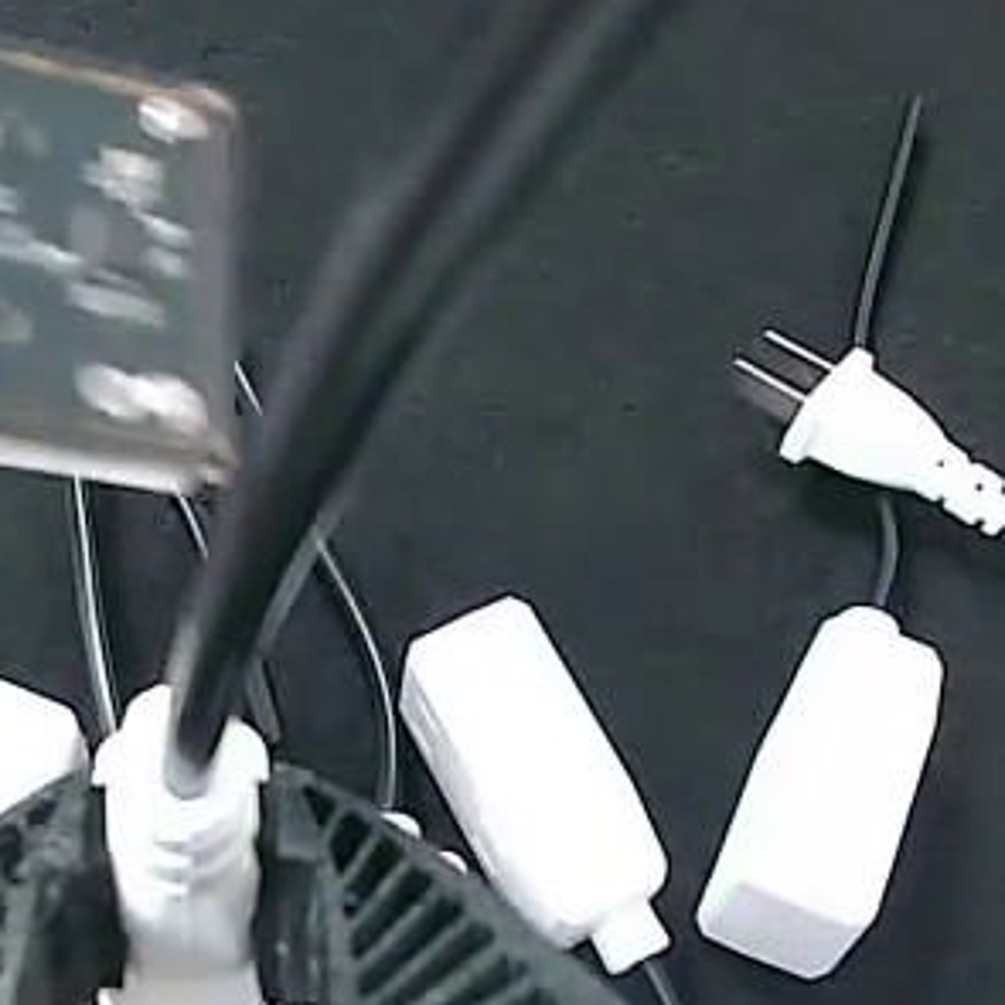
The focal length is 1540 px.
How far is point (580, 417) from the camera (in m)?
0.286
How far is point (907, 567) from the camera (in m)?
0.265
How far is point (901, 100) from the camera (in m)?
0.318
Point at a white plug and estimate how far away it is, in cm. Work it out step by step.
Pixel: (819, 819)
Edge pixels: (768, 961), (897, 624)
Size in the image = √((897 − 768)² + (961 − 624)²) = 361 px
Actual size ≈ 5.5 cm
Distance = focal length × actual size / size in the image = 1540 × 5.5 / 361 = 23.5 cm
